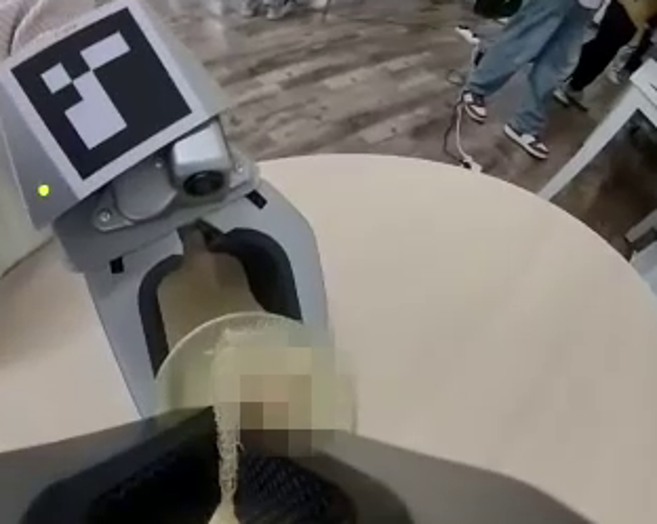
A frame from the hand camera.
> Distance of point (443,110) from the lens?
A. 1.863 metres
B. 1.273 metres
A. 1.863 metres
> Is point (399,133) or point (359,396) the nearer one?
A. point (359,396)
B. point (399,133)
A. point (359,396)
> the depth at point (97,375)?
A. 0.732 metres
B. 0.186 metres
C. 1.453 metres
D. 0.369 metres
B. 0.186 metres
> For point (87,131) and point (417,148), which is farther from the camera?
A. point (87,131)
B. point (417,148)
B. point (417,148)
